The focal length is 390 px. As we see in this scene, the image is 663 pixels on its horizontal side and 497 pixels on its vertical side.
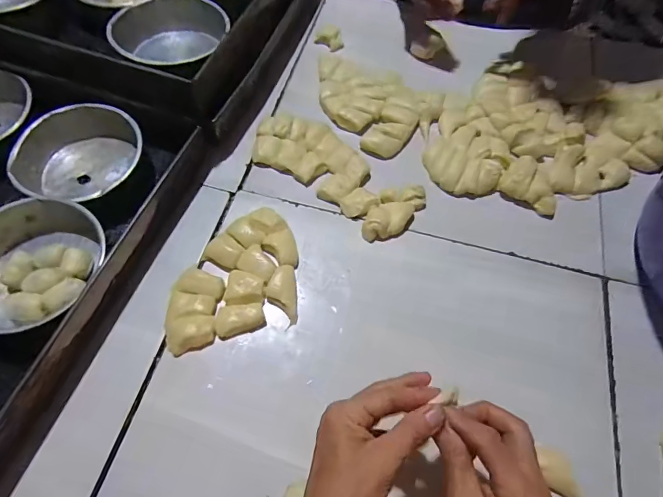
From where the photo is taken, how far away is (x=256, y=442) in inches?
15.88

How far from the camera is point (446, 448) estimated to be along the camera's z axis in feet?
0.996

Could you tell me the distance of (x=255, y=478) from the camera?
0.390m

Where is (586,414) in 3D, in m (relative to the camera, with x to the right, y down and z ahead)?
(0.282, 0.184, 0.436)

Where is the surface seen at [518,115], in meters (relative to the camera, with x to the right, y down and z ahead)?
(0.295, -0.209, 0.620)

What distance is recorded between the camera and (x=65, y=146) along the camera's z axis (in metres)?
0.538

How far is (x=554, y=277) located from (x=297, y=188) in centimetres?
36.1

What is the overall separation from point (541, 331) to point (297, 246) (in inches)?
12.54

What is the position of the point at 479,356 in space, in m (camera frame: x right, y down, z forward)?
(0.177, 0.130, 0.471)

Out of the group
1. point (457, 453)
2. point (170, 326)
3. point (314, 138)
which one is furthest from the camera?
point (314, 138)

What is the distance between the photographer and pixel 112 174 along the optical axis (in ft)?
1.792

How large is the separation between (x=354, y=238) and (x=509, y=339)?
228 mm

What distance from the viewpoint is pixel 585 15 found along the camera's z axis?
6.605ft

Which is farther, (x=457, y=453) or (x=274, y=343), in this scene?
(x=274, y=343)

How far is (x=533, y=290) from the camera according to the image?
0.503 m

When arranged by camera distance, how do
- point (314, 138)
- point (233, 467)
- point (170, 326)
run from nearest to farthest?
point (233, 467) < point (170, 326) < point (314, 138)

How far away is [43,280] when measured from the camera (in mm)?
440

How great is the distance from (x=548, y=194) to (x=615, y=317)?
0.175 metres

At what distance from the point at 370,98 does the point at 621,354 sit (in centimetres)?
48.1

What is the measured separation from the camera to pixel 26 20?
0.557 meters

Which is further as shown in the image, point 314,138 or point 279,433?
point 314,138

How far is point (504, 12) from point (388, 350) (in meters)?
0.524

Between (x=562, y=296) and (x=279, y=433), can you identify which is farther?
(x=562, y=296)
